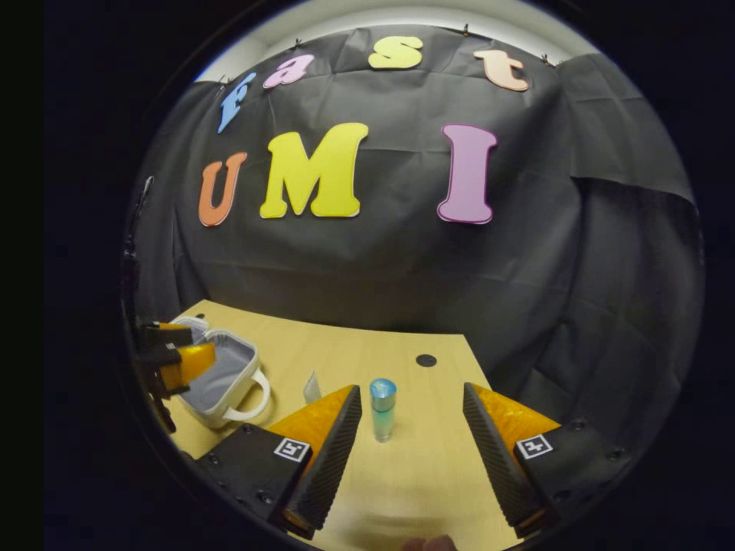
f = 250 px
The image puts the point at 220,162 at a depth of 72.5 centimeters.
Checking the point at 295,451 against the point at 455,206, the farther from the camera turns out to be the point at 455,206.
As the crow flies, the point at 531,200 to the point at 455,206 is 25.5 centimeters.
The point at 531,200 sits 62.2 centimeters from the camera.
